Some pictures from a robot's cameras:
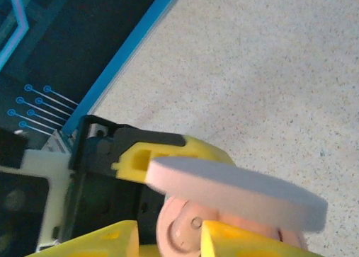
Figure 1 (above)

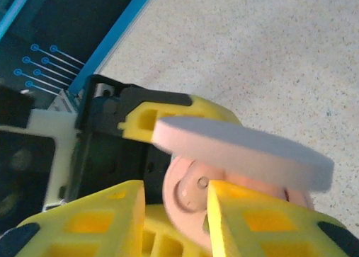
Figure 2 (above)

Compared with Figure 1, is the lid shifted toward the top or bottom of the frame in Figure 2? top
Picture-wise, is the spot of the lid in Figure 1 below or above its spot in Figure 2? below
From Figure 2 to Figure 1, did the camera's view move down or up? up
